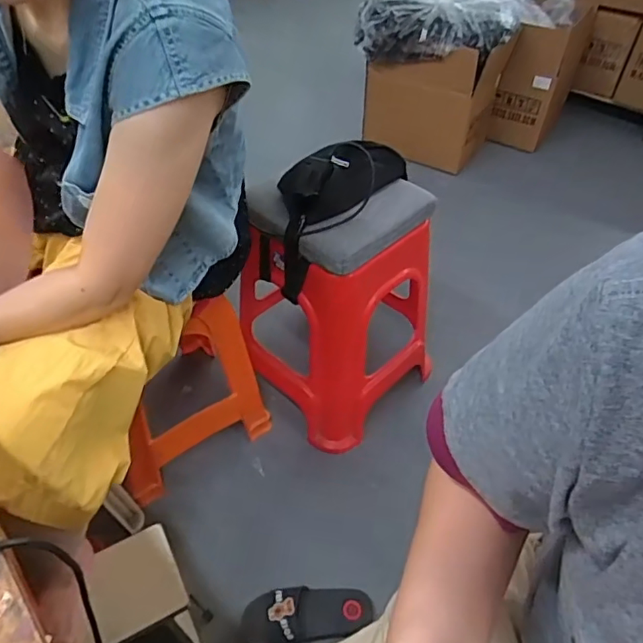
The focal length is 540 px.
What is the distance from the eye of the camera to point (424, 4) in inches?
72.23

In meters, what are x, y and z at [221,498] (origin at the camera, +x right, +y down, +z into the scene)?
(-0.210, 0.371, 1.133)

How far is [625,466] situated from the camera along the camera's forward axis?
215 millimetres

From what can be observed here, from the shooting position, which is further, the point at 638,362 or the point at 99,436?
the point at 99,436

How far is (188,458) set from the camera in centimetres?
116.9

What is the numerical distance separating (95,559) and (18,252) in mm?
508

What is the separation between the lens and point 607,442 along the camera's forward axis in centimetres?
21.5

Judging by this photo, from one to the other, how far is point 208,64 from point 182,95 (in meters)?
0.037

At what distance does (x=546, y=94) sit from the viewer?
2.089 metres

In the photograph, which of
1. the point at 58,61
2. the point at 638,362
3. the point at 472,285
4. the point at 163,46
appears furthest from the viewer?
the point at 472,285

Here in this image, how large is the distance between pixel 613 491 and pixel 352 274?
75.5 centimetres

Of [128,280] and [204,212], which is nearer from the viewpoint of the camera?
[128,280]

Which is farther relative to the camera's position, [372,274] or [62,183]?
[372,274]

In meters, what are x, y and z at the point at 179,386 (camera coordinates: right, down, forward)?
(-0.357, 0.164, 1.361)

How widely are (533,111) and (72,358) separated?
2.066 meters

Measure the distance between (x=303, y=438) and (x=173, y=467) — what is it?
28.7 centimetres

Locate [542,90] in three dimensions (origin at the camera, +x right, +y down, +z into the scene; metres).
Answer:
(0.848, -0.887, 2.070)

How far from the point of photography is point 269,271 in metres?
1.073

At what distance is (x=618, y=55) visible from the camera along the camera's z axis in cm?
217.5

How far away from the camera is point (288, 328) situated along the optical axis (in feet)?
4.952

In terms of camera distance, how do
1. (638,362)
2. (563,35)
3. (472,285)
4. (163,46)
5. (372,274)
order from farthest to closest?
(563,35)
(472,285)
(372,274)
(163,46)
(638,362)

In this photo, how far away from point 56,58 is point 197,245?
0.839 feet

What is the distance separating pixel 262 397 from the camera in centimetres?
125.2
